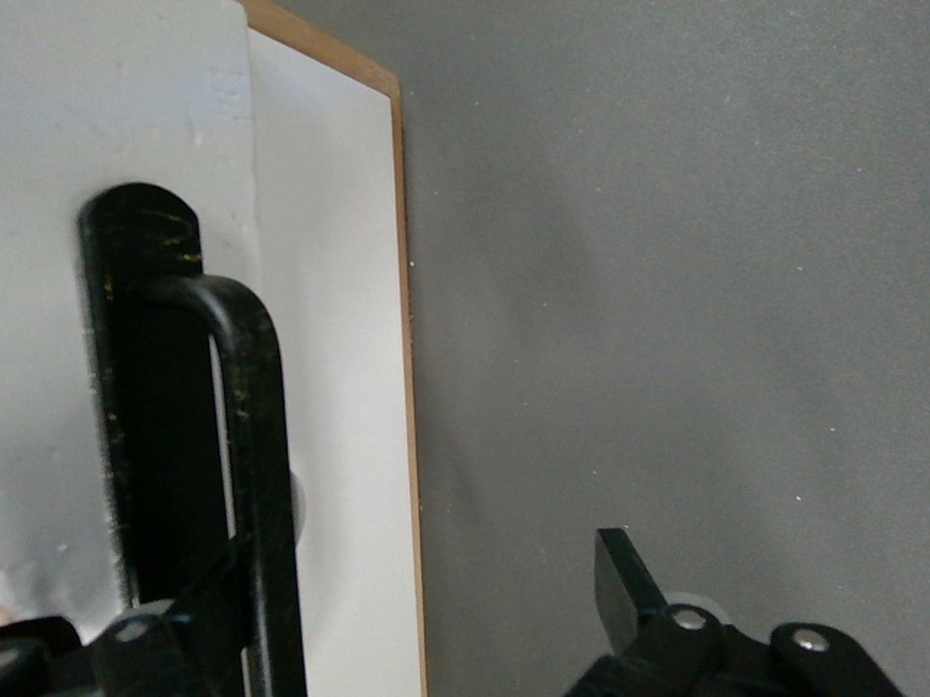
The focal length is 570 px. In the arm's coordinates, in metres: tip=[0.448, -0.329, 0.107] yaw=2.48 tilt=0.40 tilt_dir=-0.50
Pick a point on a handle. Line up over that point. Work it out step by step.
Handle: pixel (255, 437)
Spot straight below the gripper: (541, 447)
Error right in the picture ≈ -0.020 m
Error up in the picture ≈ 0.050 m
Picture right, in the arm's axes = (cos(yaw), sin(yaw)) = (cos(2.48), sin(2.48)) = (-0.789, 0.614)
Picture up, in the arm's axes = (-sin(yaw), cos(yaw)) = (-0.614, -0.789)
Move = error right · picture right + error up · picture up = -0.020 · (-0.789, 0.614) + 0.050 · (-0.614, -0.789) = (-0.015, -0.052) m
Target = tip + move = (0.448, -0.329) + (-0.015, -0.052) = (0.433, -0.381) m
Distance to move = √((-0.015)² + (-0.052)²) = 0.054 m
Lined up to begin with (within 0.02 m)? 0.054 ≥ 0.02, so no
